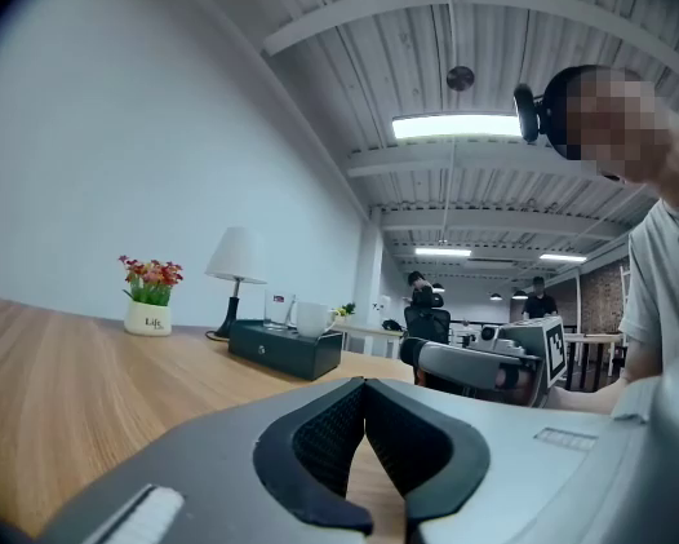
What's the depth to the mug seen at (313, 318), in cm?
Roughly 43.9 centimetres from the viewpoint.
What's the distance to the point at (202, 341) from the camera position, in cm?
Close to 45.6 centimetres.
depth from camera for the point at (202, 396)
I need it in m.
The depth is 0.206 metres.
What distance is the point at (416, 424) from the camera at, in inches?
2.3 inches.
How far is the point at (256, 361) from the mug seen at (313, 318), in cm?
Just about 16.0 centimetres.
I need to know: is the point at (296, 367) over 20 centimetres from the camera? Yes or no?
Yes
